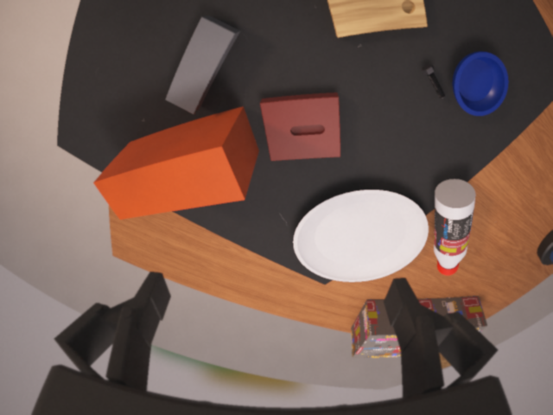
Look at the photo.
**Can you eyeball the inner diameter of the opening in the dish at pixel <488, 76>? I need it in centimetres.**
4.8

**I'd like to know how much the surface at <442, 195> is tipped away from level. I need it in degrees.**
90

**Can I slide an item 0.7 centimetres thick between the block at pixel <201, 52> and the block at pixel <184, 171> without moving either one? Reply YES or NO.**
YES

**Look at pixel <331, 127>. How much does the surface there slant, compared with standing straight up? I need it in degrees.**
90

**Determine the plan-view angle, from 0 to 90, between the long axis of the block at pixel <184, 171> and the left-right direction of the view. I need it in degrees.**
15

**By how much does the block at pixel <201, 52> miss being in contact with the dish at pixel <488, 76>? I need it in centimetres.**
16.7

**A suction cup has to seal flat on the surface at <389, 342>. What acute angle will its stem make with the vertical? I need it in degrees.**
0

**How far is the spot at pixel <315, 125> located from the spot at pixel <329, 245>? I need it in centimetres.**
15.6

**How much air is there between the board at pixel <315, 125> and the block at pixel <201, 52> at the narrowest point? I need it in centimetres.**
4.3

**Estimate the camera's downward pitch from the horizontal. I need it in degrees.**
47

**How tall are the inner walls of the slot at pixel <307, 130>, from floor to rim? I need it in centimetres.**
0.5

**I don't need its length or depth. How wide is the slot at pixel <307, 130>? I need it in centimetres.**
0.9

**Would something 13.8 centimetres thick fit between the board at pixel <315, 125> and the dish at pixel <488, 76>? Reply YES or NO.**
NO

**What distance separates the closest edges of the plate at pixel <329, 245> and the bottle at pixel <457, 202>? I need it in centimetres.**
0.7

